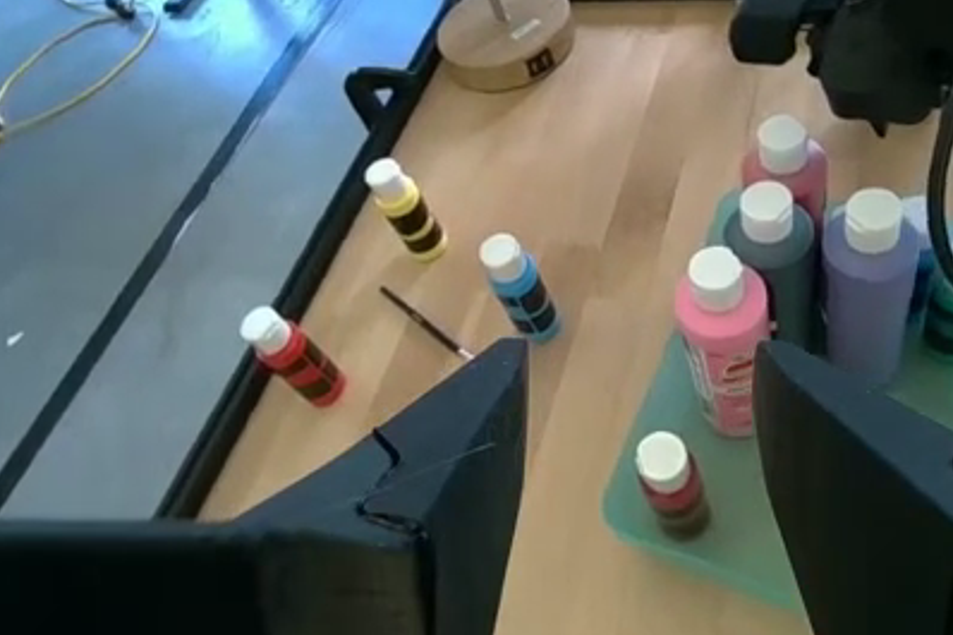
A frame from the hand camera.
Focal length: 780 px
Input: Knock the pink bottle at (721, 293) into the purple bottle at (872, 243): which way does the purple bottle at (872, 243) go on camera, left or right?
Output: right
Input: To bring the pink bottle at (721, 293) toward the purple bottle at (872, 243), should the gripper drag it leftward in the image?
Output: no
